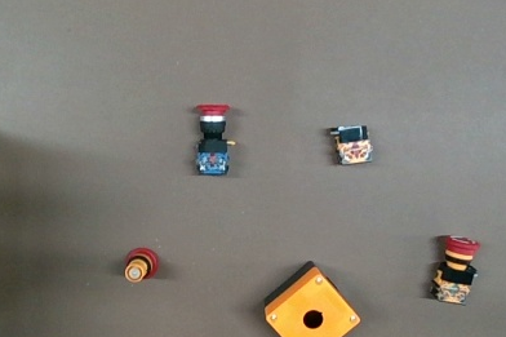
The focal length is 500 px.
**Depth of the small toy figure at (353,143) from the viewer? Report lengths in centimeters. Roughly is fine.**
about 55 cm

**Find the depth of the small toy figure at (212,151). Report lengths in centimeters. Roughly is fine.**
about 56 cm

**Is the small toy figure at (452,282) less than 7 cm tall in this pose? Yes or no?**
yes

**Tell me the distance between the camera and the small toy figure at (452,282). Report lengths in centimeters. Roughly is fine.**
about 57 cm

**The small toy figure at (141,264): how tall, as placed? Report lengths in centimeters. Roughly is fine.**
about 5 cm

